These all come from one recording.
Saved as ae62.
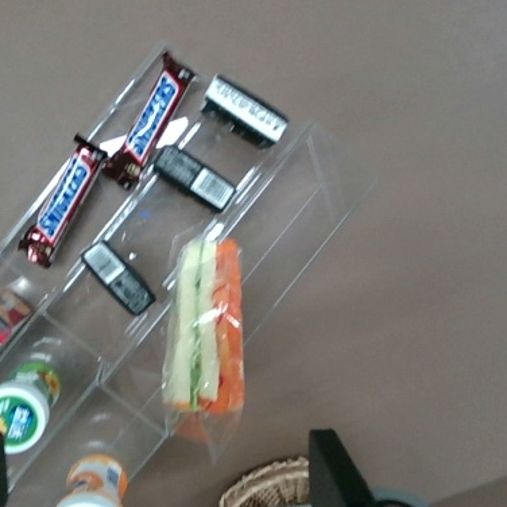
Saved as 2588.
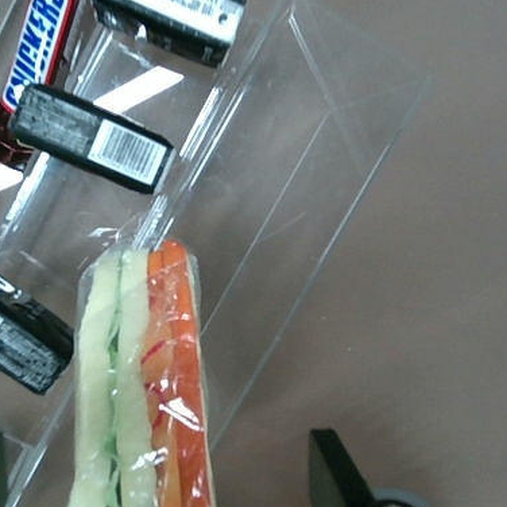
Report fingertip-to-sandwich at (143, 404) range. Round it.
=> It's 4 cm.
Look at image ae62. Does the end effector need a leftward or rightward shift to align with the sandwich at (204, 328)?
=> For the sandwich at (204, 328), it's right.
